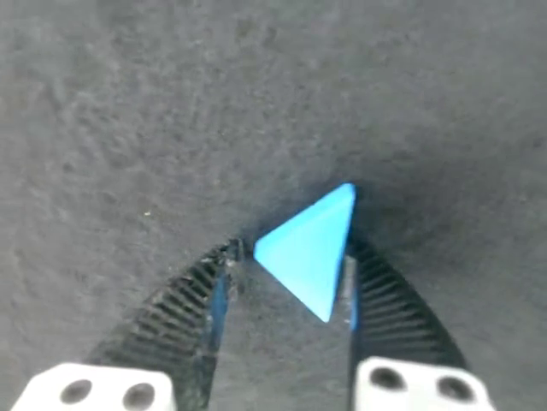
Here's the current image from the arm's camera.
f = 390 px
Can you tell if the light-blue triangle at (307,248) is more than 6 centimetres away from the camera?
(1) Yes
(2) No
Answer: (1)
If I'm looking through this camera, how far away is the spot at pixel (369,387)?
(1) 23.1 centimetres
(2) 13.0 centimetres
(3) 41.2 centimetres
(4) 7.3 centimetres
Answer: (4)
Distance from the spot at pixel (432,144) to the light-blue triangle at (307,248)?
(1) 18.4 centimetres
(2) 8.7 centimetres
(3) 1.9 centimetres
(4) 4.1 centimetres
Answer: (4)
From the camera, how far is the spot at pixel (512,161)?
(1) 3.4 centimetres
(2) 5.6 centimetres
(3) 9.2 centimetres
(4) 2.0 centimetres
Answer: (3)
